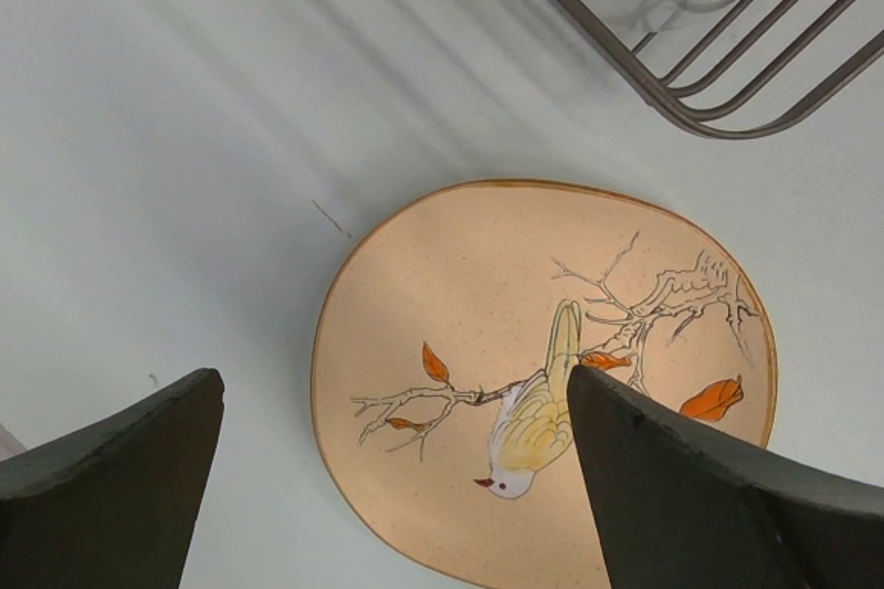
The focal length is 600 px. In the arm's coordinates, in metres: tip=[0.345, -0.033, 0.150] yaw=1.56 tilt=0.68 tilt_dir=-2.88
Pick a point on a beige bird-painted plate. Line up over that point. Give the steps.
Beige bird-painted plate: at (518, 325)
Where the gripper would land: (454, 280)
Gap right in the image: about 0.029 m
Gap up in the image: about -0.021 m
Image right, in the arm's axes = (cos(yaw), sin(yaw)) = (cos(1.56), sin(1.56)) = (0.011, 1.000)
Image up, in the arm's axes = (-sin(yaw), cos(yaw)) = (-1.000, 0.011)
Move = gap right * image right + gap up * image up = 0.029 * (0.011, 1.000) + (-0.021) * (-1.000, 0.011) = (0.021, 0.029) m
Goal = tip + move = (0.345, -0.033) + (0.021, 0.029) = (0.366, -0.004) m
Distance to move = sqrt(0.021^2 + 0.029^2) = 0.036 m
Lined up before moving (within 0.02 m)? 0.036 >= 0.02, so no
